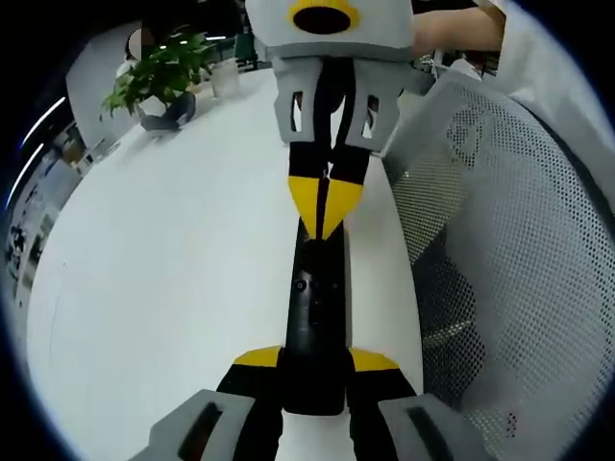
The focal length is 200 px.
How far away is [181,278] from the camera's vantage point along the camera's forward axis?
0.159m

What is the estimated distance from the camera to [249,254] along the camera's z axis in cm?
17.4

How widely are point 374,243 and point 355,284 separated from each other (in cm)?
4.5

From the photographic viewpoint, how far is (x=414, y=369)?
11.9cm

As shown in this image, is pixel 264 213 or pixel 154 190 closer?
pixel 264 213

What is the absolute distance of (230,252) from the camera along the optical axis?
175 mm

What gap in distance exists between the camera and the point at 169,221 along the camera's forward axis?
0.197 m

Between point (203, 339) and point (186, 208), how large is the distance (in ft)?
0.516

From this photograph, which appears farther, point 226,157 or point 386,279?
point 226,157

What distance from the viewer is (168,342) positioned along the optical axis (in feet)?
0.413

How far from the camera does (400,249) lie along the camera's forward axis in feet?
0.577

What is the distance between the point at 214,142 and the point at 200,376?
35.2cm

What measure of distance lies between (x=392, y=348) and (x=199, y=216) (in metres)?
0.228

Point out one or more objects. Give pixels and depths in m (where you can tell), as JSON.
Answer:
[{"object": "white table", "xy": [163, 279], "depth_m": 0.158}, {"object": "potted plant", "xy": [154, 82]}, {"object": "slim black remote", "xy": [315, 298], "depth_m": 0.147}]

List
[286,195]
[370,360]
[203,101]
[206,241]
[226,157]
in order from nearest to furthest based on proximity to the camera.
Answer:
[370,360] → [206,241] → [286,195] → [226,157] → [203,101]

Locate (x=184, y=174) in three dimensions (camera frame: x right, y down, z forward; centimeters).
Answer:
(-20.2, -11.1, 24.8)

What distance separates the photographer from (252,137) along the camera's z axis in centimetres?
29.3

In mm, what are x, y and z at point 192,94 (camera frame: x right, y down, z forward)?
(-338, -413, 353)
